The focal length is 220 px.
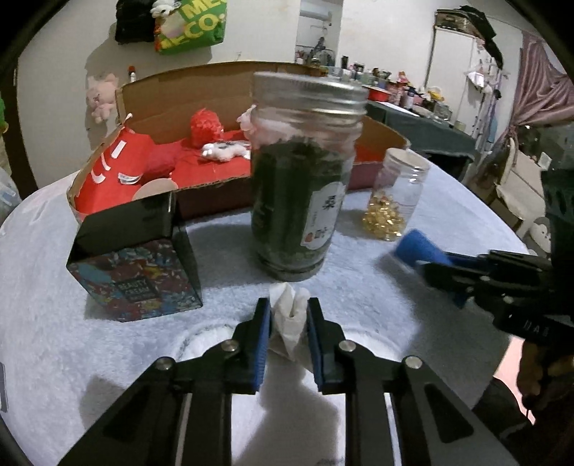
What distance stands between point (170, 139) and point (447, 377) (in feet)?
1.608

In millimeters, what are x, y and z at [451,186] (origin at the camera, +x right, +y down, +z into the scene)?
(303, -115, 312)

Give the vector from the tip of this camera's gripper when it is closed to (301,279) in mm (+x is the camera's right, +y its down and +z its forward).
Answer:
(10, -13, 24)

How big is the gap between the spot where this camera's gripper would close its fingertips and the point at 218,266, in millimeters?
62

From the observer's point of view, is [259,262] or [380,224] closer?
[259,262]

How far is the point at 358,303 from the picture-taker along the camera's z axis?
0.475 feet

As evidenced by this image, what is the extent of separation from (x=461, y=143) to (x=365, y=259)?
1588 mm

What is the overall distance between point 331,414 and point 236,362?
67 millimetres

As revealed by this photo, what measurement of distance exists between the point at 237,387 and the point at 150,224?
0.269 ft

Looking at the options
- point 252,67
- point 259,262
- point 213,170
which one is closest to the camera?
point 259,262

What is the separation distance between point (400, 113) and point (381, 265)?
0.949 metres

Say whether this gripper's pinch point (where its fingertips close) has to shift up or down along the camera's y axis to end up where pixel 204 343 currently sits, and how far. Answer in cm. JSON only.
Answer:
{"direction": "down", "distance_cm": 2.2}

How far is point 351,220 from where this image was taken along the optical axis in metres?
0.207

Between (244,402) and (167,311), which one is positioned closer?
(244,402)

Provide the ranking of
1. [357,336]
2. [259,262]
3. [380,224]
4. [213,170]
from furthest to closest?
1. [213,170]
2. [380,224]
3. [259,262]
4. [357,336]

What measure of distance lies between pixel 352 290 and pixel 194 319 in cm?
11.0

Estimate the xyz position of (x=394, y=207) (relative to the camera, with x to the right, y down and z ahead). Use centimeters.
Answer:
(9.0, -3.6, 16.9)

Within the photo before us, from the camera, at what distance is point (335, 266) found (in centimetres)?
16.6

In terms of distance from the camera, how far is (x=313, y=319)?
99 millimetres

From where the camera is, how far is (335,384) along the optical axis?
0.211 ft

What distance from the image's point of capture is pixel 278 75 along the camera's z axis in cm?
6.9

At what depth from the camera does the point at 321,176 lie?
9.8 centimetres

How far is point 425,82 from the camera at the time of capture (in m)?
1.267

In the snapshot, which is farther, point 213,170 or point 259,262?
point 213,170

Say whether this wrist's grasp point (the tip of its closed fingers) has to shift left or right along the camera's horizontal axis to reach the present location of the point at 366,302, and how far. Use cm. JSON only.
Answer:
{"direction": "right", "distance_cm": 5.6}

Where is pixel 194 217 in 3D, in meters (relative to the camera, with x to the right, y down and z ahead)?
(-0.084, -0.029, 0.186)

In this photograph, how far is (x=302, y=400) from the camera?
9.9 cm
